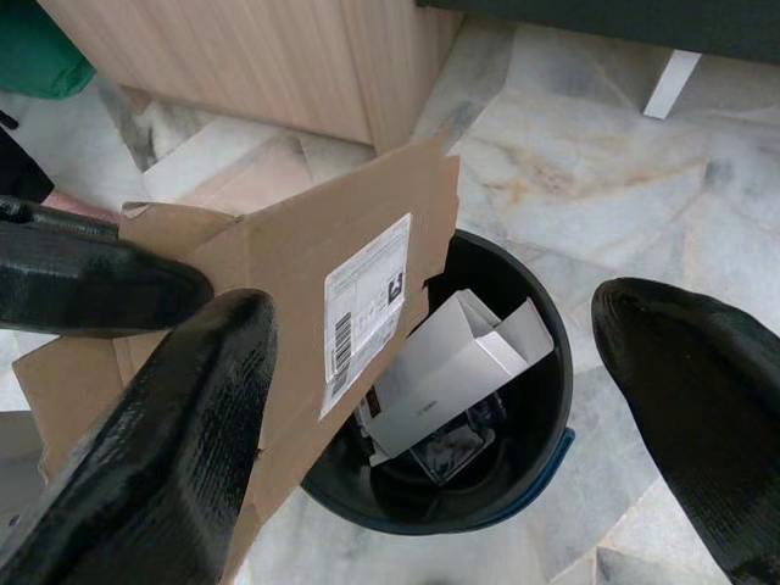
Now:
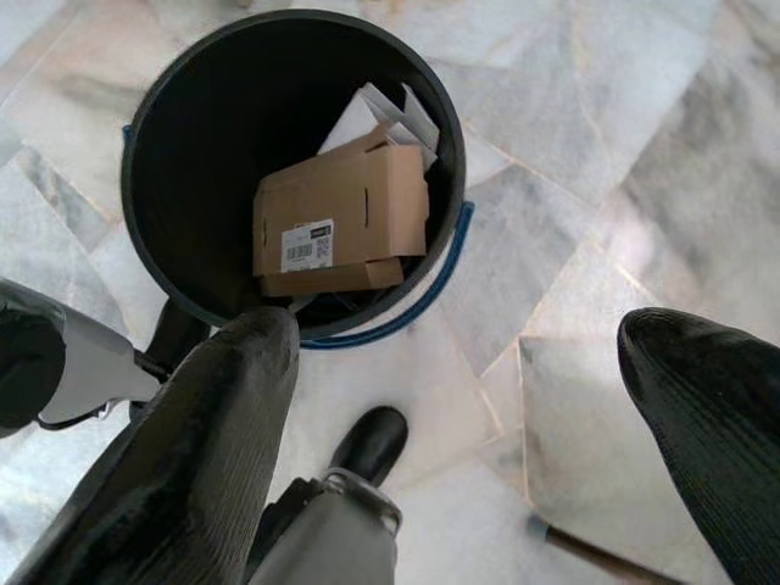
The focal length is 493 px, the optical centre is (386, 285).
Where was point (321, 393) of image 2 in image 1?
[382, 556]
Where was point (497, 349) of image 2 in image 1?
[572, 555]
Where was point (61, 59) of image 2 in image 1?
[228, 198]
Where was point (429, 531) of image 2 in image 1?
out of view
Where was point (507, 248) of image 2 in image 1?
[596, 446]
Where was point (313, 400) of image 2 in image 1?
[373, 562]
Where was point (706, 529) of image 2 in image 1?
on the gripper
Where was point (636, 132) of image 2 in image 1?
hidden
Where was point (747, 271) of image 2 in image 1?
out of view
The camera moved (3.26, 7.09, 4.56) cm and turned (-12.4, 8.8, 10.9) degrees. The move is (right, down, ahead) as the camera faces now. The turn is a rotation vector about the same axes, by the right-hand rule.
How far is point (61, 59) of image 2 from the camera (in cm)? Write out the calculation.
Match in image 1: (228, 198)
Lens distortion: small
With the camera's turn undone = (228, 198) rotated by (12.4, -8.8, -10.9) degrees = (100, 116)
Disparity in y = 116 − 59 = 57 px
Pixels from centre = 116 − 285 = -169 px
Depth = (focal length × move down − pixels from centre × move ahead) ÷ disparity = (493 × 7.09 − (-169) × 4.56) ÷ 57 = (3495.37 − (-770.64)) ÷ 57 = 4266.01 ÷ 57 = 74.8 cm
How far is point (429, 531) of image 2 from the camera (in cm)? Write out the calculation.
Match in image 1: out of view, so can't triangulate
Estimated depth ≈ 63.0 cm
